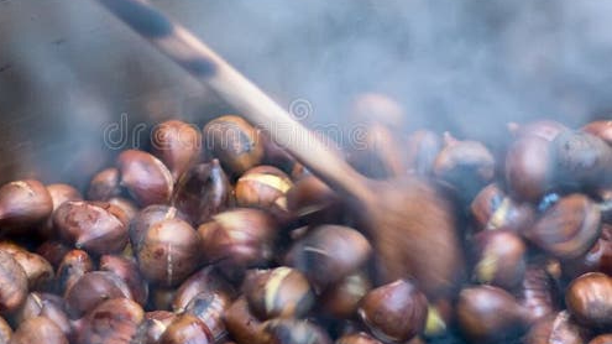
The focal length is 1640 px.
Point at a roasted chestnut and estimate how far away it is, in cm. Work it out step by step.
Position in the image: (329, 254)
Edges: (286, 261), (370, 245)
Apparent size = sqrt((370 - 286)^2 + (261 - 245)^2) = 86 px
True size ≈ 3.4 cm
Distance from the camera = focal length * true size / apparent size = 1640 * 3.4 / 86 = 64.8 cm
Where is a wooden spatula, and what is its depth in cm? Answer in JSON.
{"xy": [371, 202], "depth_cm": 64.8}
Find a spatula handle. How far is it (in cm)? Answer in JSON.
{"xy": [208, 68], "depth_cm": 59.7}
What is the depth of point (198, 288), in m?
0.685
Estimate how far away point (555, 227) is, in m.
0.688
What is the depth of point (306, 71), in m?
0.774
